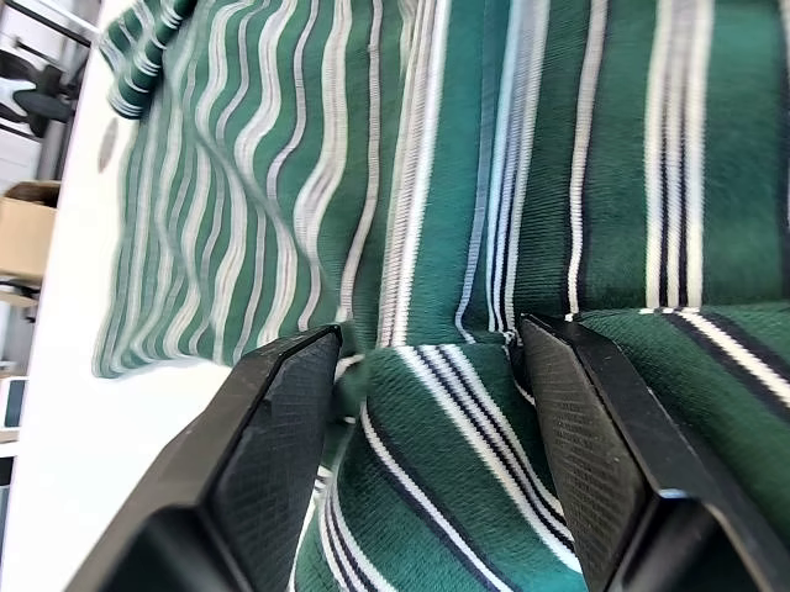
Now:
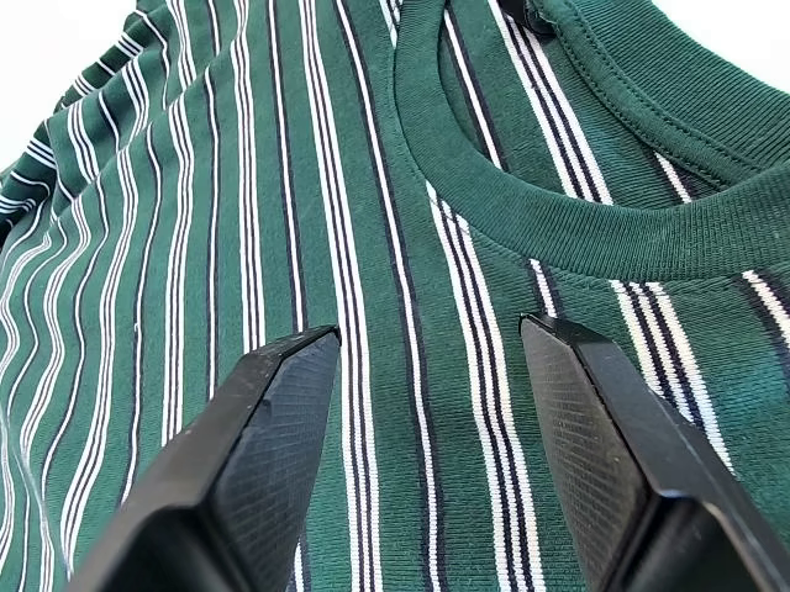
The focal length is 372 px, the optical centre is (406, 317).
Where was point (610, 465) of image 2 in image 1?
on the gripper
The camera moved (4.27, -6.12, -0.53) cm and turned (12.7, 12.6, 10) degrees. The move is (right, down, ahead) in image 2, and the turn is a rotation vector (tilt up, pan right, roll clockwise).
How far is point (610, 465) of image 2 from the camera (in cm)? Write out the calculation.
In image 1: it moves with the camera, so can't triangulate
Depth by eye ≈ 5.7 cm
